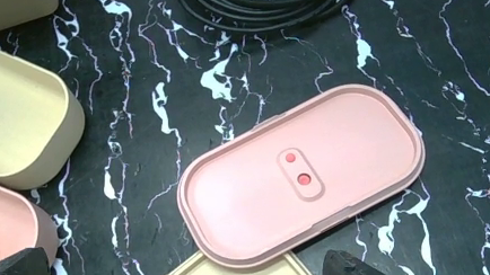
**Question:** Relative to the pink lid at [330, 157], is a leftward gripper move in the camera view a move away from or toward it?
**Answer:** Away from.

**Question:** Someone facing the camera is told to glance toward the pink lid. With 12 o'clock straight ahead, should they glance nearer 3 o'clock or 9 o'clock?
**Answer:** 9 o'clock.

